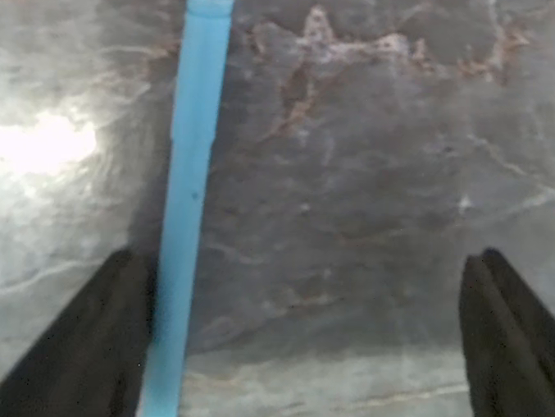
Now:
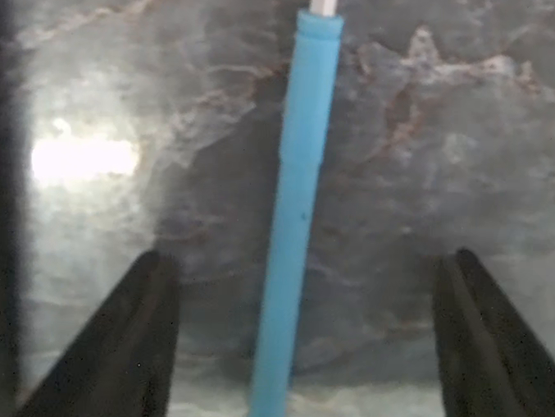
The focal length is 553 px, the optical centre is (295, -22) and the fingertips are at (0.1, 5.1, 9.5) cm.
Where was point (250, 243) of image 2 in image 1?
[147, 224]
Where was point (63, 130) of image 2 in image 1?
out of view
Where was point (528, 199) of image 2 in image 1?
[424, 175]
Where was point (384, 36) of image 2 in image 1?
[279, 16]
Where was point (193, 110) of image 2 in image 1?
[85, 92]
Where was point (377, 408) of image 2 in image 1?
[280, 383]
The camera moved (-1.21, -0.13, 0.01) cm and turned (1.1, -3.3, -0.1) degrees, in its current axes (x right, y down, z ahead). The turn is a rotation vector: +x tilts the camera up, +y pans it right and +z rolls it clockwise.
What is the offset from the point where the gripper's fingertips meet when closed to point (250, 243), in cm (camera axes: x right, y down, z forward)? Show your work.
Same point in image 1: (147, 224)
Lens distortion: small
Corrected for the turn = (147, 224) rotated by (-1.1, 3.3, 0.1) degrees = (179, 233)
Shift in x = 179 - 250 = -71 px
Pixels from centre = 179 - 295 = -116 px
Depth = (focal length × move right - pixels from centre × move ahead) / shift = (553 × (-1.21) - (-116) × 0.01) / (-71) = (-669.13 - (-1.16)) / (-71) = -667.97 / (-71) = 9.4 cm
Right of the camera ≈ -0.8 cm
Down from the camera ≈ 4.2 cm
Offset = (right, down, depth) - fingertips = (-0.8, 4.2, 9.4) - (0.1, 5.1, 9.5) = (-0.9, -0.9, -0.1) cm
Is that point where the fingertips would close? yes
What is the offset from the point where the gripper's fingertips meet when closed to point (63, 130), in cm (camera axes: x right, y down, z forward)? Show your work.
Same point in image 1: out of view, so can't triangulate
Depth by eye ≈ 9.2 cm
Right of the camera = (x - centre x) × depth / focal length = (63 - 295) × 9.2 / 553 = -3.9 cm
Down from the camera = (y - centre y) × depth / focal length = (130 - (-22)) × 9.2 / 553 = 2.5 cm
Offset = (right, down, depth) - fingertips = (-3.9, 2.5, 9.2) - (0.1, 5.1, 9.5) = (-4.0, -2.6, -0.3) cm
Is that point where the fingertips would close? no
